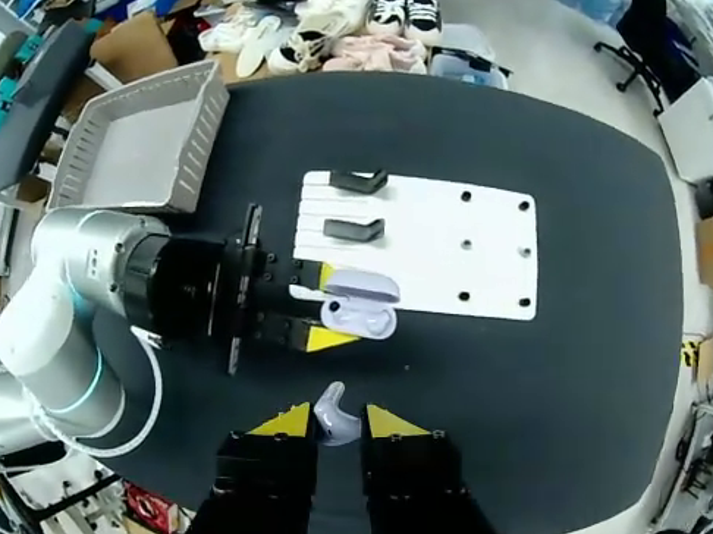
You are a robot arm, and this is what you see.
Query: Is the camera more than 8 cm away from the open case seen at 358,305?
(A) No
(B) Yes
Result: (B) Yes
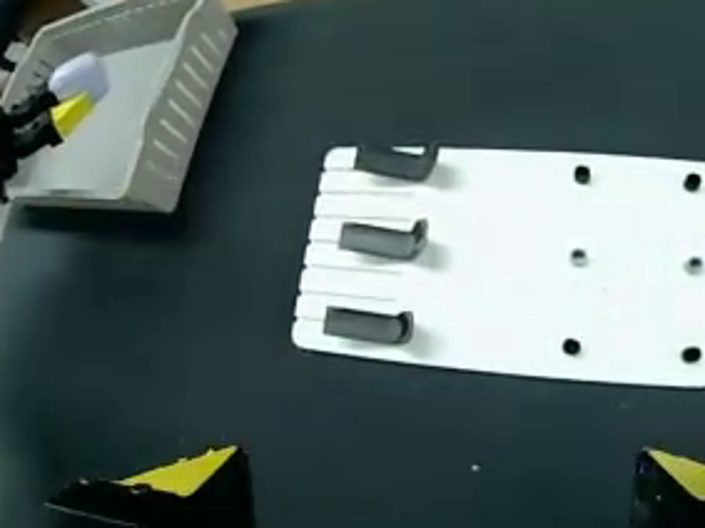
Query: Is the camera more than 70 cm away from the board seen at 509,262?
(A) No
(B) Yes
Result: (A) No
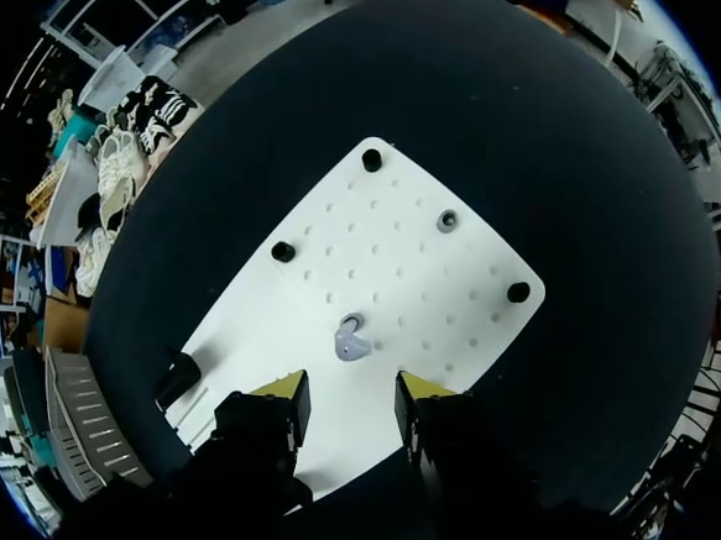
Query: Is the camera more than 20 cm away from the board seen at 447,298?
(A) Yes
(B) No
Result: (B) No
